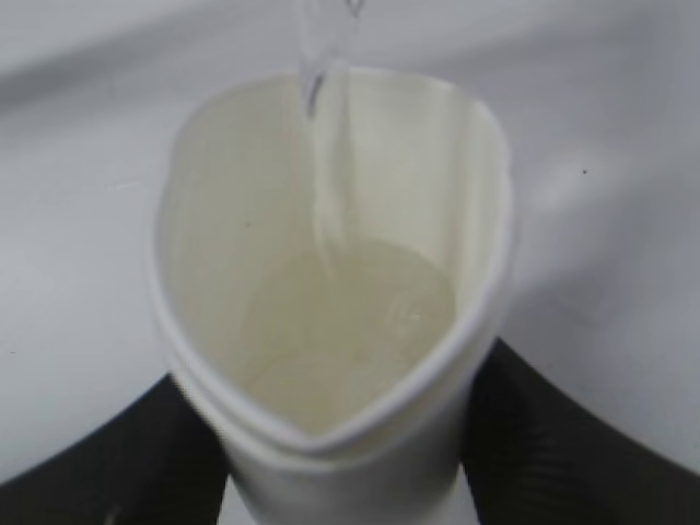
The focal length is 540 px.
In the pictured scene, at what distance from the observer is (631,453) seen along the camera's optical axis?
0.07m

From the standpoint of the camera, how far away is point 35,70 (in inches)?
17.31

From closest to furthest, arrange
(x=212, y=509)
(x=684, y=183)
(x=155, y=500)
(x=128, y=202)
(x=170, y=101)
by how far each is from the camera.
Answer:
(x=155, y=500)
(x=212, y=509)
(x=684, y=183)
(x=128, y=202)
(x=170, y=101)

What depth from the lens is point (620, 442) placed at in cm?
7.4

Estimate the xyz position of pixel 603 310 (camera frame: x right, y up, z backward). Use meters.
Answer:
(0.095, -0.026, -0.206)

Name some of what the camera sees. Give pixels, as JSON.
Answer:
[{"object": "cup", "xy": [329, 296]}, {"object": "stream", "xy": [323, 131]}]

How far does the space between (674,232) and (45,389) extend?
27.3 centimetres

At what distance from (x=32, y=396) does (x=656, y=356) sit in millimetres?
250

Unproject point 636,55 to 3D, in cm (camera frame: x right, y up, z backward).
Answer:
(15.9, 10.5, -30.3)

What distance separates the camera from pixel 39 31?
491 mm

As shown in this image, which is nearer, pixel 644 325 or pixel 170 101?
pixel 644 325

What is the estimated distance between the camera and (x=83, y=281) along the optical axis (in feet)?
0.90

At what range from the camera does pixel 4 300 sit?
0.28m

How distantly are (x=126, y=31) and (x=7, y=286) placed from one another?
260 mm

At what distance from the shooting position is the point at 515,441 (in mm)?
81

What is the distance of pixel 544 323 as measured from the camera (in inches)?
8.14

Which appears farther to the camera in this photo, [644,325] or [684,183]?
[684,183]

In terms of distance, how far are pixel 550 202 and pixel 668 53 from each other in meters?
0.13
